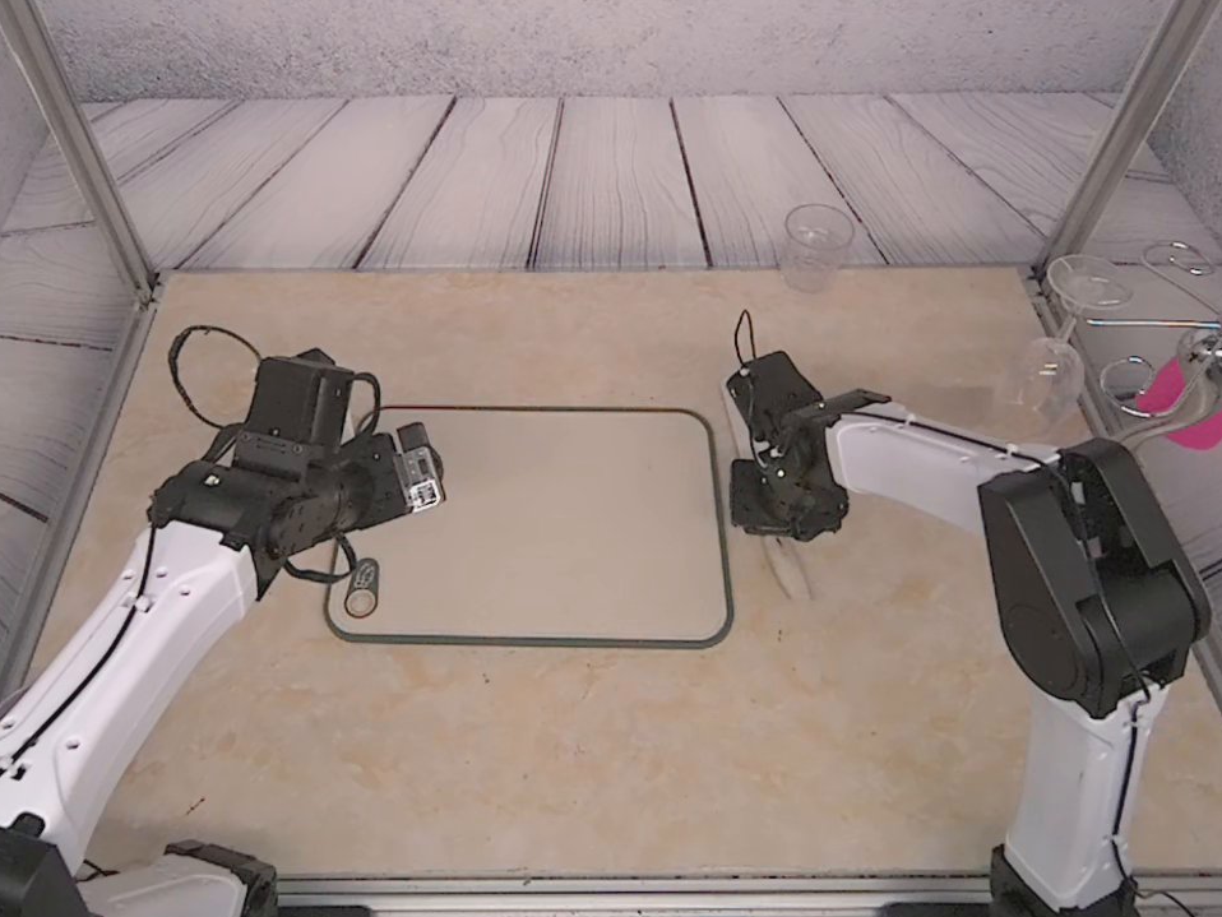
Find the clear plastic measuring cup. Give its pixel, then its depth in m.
(818, 234), 1.221 m
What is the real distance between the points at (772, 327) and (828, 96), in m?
0.28
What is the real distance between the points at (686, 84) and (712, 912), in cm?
80.0
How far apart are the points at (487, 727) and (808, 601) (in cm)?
33.2
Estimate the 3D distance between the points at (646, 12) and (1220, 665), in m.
0.87
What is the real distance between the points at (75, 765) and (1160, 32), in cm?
115.6
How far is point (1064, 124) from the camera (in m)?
1.11
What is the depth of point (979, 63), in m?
1.05
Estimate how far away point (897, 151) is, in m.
1.14
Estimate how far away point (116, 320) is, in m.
1.24
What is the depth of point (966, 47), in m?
1.04
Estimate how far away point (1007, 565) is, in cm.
54.5
